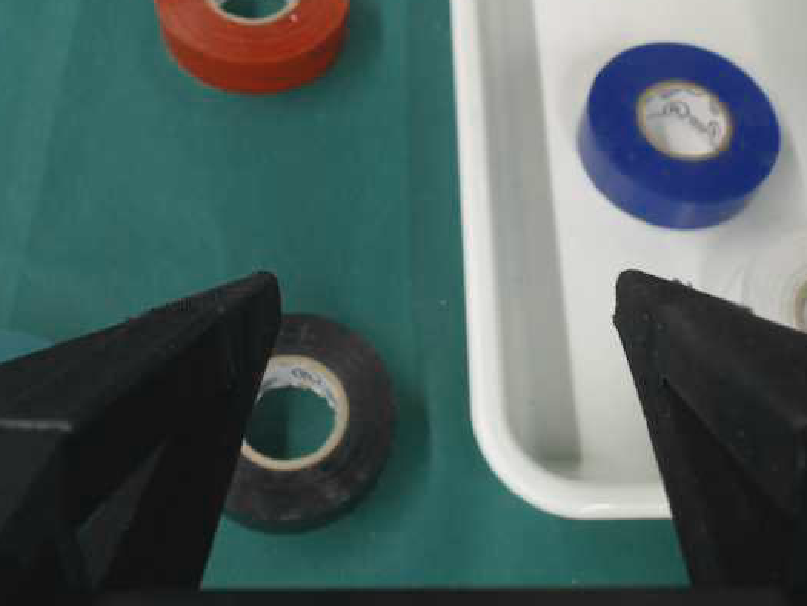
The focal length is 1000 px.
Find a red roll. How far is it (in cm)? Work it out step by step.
Location: (277, 53)
Edges: (156, 6), (348, 6)
Size in pixels = 348 - 156 = 192 px
Actual size: about 6.9 cm
Depth = focal length * actual size / size in pixels = 1000 * 6.9 / 192 = 35.9 cm
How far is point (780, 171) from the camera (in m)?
0.387
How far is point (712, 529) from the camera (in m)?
0.119
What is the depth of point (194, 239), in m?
0.339
